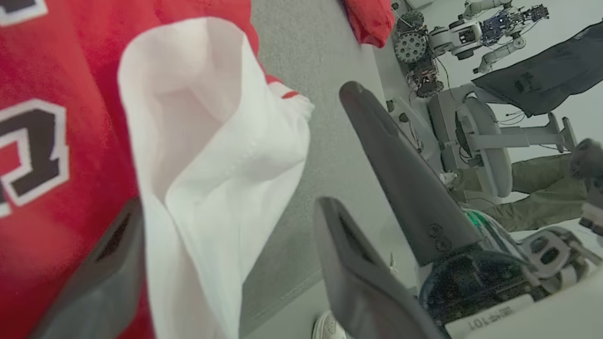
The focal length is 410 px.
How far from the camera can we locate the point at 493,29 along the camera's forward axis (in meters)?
2.554

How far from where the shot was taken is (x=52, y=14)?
3.13 inches

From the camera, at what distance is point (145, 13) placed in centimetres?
13.1

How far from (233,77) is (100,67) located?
3.9cm

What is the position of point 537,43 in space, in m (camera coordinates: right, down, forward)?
(1.518, -0.820, 3.004)

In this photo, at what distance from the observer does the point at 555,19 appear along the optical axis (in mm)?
2972

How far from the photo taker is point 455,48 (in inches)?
103.41

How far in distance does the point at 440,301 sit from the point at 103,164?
126 mm

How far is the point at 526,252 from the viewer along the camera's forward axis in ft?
0.523

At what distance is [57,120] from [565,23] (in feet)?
11.410

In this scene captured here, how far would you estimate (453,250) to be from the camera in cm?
15.8

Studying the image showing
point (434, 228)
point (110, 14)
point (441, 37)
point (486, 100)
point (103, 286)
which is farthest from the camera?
point (441, 37)

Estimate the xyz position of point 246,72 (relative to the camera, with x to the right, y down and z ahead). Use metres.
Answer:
(-0.016, -0.029, 0.121)

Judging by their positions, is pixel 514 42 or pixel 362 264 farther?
pixel 514 42

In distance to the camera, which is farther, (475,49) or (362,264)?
(475,49)

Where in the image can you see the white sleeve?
(201, 176)

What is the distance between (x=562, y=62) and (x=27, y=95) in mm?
1885

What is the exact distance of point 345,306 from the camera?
0.083 meters
